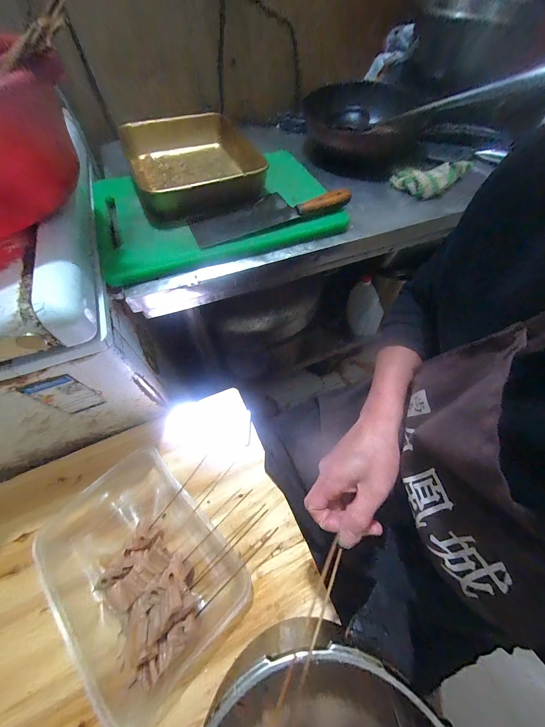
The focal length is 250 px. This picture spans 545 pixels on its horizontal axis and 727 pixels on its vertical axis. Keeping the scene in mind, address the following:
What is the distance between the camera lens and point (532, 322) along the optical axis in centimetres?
17.3

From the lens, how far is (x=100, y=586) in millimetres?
402

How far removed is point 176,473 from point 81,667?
275mm

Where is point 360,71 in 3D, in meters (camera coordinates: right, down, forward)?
(0.258, -0.853, 0.731)

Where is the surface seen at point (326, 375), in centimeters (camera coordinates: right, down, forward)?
(25.8, 5.6, 120.1)

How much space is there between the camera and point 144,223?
448 millimetres

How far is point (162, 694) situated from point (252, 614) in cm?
14.3

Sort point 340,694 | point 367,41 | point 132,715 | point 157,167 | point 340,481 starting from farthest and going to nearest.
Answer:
point 367,41
point 157,167
point 340,694
point 132,715
point 340,481

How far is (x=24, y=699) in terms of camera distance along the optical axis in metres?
0.361

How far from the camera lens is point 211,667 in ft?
1.241

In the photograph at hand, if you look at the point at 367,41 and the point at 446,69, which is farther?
the point at 367,41

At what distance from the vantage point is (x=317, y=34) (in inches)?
23.59

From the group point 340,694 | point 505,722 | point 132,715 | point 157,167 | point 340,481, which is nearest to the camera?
point 340,481

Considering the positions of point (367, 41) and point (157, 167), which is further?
point (367, 41)

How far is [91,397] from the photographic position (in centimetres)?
41.9

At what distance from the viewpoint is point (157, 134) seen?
56.5 cm

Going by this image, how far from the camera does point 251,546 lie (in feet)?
1.481

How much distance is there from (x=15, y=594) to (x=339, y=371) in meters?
1.144

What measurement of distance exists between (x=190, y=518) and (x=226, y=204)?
594 millimetres

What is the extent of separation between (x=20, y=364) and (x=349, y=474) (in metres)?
0.412

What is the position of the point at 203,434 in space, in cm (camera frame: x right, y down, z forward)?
(-15.2, 15.7, 54.9)

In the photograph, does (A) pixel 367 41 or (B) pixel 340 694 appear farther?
(A) pixel 367 41

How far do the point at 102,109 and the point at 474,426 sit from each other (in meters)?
0.935
